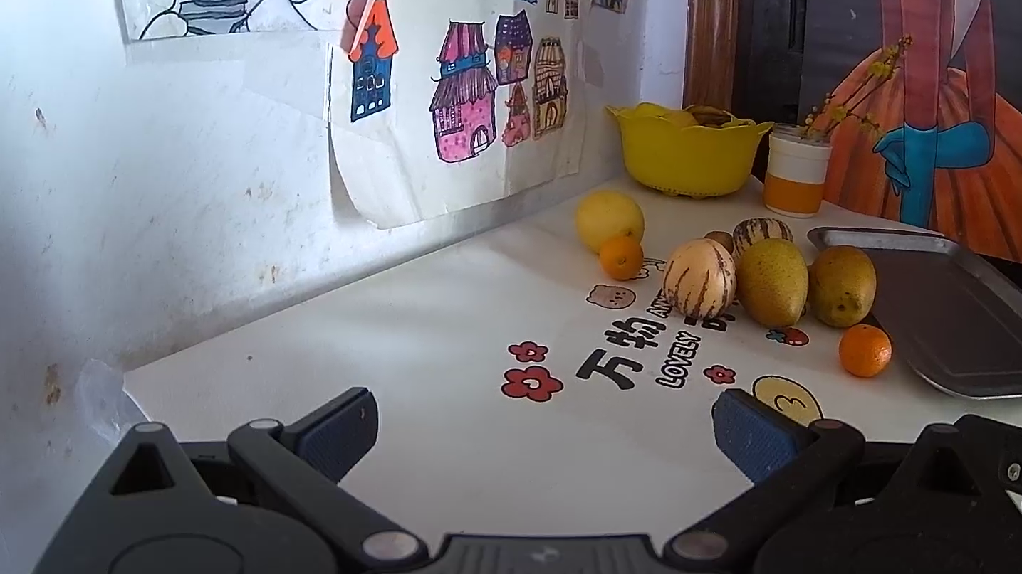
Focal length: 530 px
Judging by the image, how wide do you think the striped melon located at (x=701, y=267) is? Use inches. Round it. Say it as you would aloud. Two inches
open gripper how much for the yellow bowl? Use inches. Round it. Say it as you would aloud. Four inches
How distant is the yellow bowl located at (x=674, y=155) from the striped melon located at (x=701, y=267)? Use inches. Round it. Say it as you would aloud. Twelve inches
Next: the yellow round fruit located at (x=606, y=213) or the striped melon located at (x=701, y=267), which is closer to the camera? The striped melon
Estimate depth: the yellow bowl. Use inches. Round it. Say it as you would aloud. Twenty-three inches
